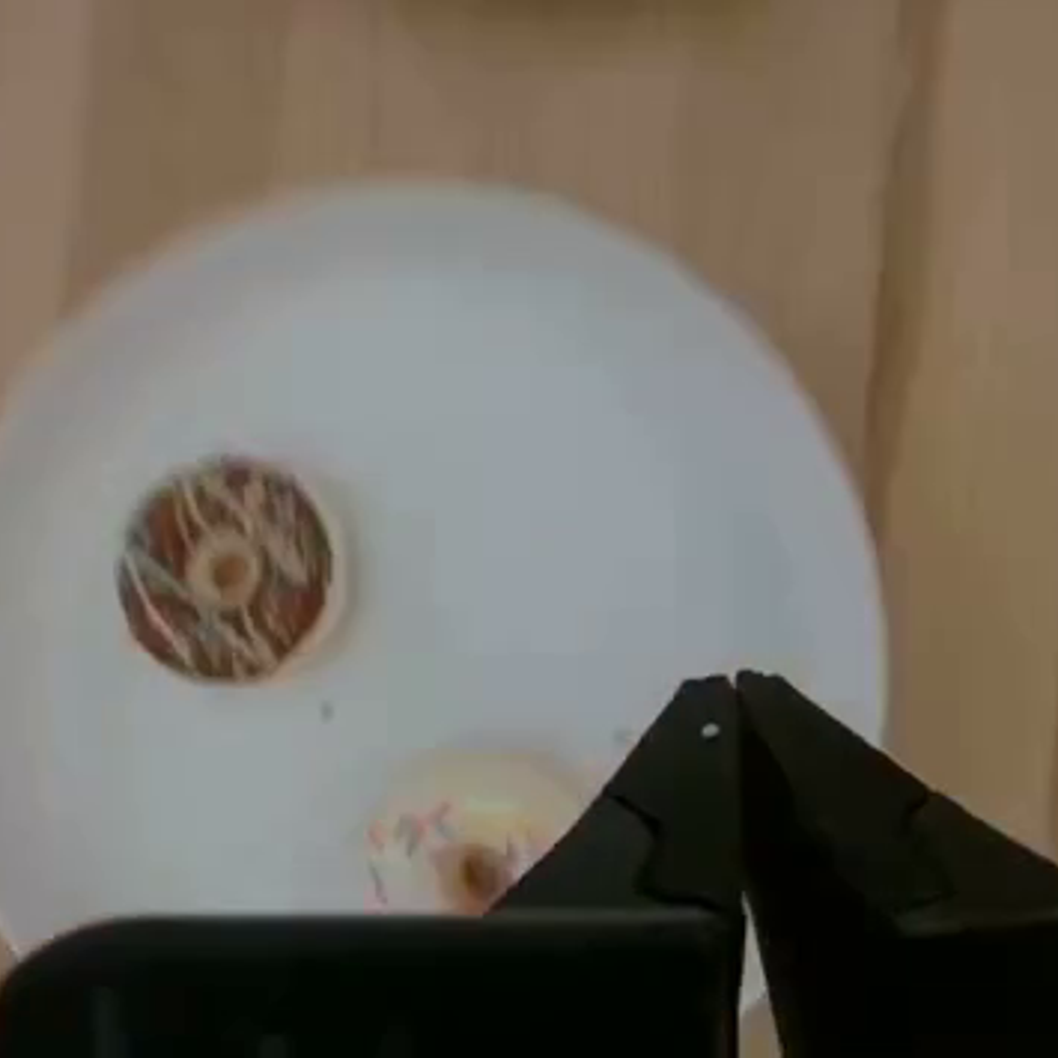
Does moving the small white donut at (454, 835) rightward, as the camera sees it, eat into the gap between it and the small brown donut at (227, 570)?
no

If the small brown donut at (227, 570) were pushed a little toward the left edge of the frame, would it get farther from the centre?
yes

